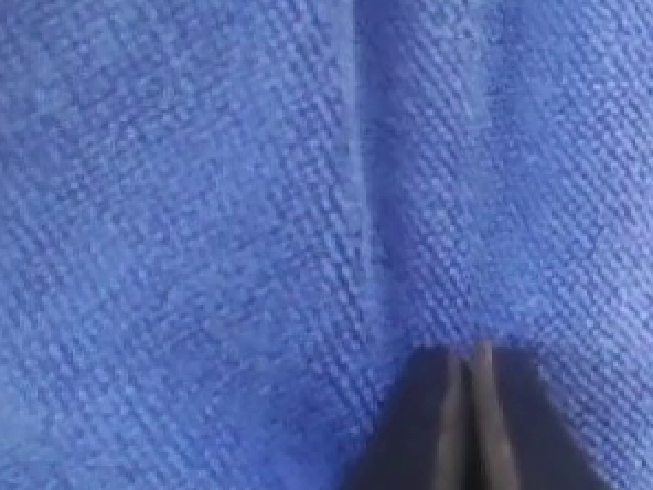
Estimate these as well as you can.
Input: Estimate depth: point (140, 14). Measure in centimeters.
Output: 10.7
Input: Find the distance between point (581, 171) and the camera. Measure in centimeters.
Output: 11.3
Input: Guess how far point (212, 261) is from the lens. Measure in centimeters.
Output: 11.2
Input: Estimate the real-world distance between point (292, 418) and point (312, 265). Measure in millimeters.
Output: 16
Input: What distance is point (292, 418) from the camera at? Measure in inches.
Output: 4.6
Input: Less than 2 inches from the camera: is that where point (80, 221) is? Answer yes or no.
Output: No.
